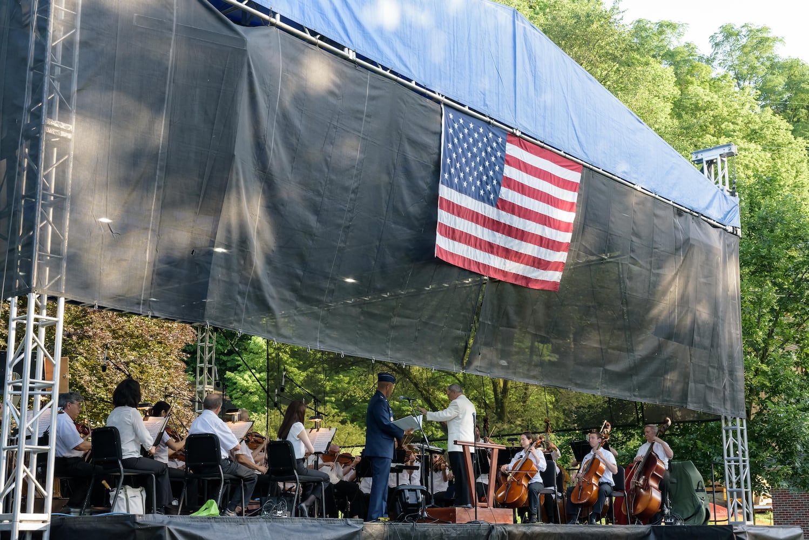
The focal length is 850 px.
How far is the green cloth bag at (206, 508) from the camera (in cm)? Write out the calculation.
Endpoints: (190, 515), (219, 515)
Real size ~ 28.0 cm
Apparent size = 219 - 190 = 29 px
Depth = focal length * real size / apparent size = 850 * 28.0 / 29 = 820.7 cm
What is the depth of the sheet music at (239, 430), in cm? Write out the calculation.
Endpoints: (225, 423), (253, 423)
Real size ~ 34.5 cm
Apparent size = 253 - 225 = 28 px
Depth = focal length * real size / apparent size = 850 * 34.5 / 28 = 1047.3 cm
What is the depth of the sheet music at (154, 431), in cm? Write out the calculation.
Endpoints: (156, 417), (156, 446)
Real size ~ 33.0 cm
Apparent size = 446 - 417 = 29 px
Depth = focal length * real size / apparent size = 850 * 33.0 / 29 = 967.2 cm
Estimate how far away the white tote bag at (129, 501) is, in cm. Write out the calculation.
Endpoints: (109, 499), (145, 499)
Real size ~ 35.3 cm
Apparent size = 145 - 109 = 36 px
Depth = focal length * real size / apparent size = 850 * 35.3 / 36 = 833.5 cm
